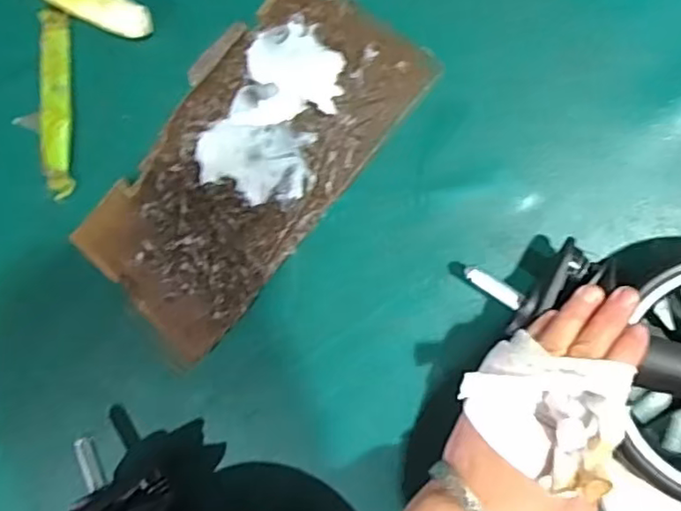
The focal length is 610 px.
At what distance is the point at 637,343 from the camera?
35.6 cm

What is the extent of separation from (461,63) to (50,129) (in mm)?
340

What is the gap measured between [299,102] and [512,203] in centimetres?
18.0

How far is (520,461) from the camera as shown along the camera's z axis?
0.354 m

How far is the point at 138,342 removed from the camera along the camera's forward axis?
20.04 inches

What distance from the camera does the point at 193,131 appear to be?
1.633ft

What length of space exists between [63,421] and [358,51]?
0.378 meters

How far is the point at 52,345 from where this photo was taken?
1.742 ft

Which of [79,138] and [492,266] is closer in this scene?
[492,266]

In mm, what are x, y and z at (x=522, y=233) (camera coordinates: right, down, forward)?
(137, -17, 447)

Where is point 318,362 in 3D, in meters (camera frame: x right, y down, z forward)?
(-0.016, 0.079, 0.467)

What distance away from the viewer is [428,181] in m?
0.463

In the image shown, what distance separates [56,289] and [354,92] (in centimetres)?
31.1

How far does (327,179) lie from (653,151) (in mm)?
243

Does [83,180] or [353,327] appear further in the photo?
[83,180]

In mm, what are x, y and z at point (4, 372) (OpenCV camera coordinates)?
(-285, 99, 549)

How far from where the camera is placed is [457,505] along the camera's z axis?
0.360 m

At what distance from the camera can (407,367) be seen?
46.1 centimetres

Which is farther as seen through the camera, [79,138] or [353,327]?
[79,138]

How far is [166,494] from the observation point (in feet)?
1.519

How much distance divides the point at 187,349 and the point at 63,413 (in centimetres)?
12.0
